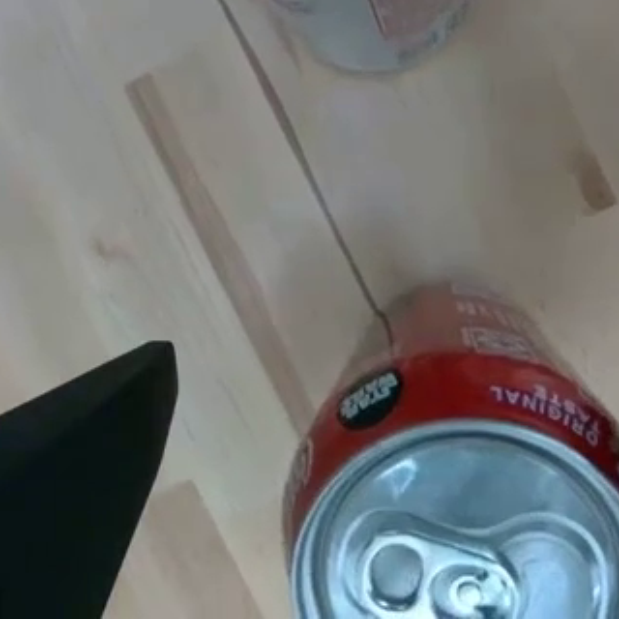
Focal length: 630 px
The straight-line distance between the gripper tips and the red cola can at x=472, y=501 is 1in.
